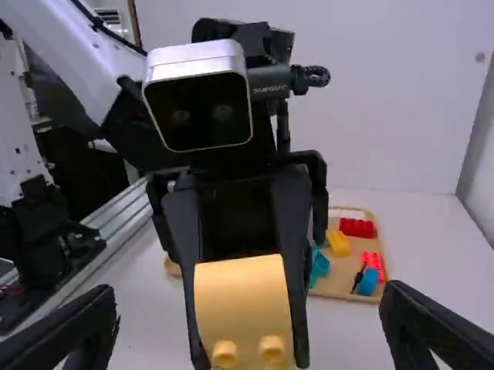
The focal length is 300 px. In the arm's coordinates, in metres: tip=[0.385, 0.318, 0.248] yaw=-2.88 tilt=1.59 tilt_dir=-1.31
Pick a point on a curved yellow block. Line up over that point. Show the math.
Curved yellow block: at (241, 304)
Spot straight below the gripper: (251, 321)
Gap right in the image ≈ -0.003 m
Gap up in the image ≈ 0.004 m
Image right, in the arm's axes = (cos(yaw), sin(yaw)) = (cos(-2.88), sin(-2.88)) = (-0.966, -0.259)
Image up, in the arm's axes = (-sin(yaw), cos(yaw)) = (0.259, -0.966)
Move = gap right * image right + gap up * image up = -0.003 * (-0.966, -0.259) + 0.004 * (0.259, -0.966) = (0.004, -0.003) m
Goal = tip + move = (0.385, 0.318) + (0.004, -0.003) = (0.389, 0.315) m
Distance to move = sqrt(0.004^2 + (-0.003)^2) = 0.005 m
Lined up already (within 0.02 m)? 0.005 < 0.02, so yes
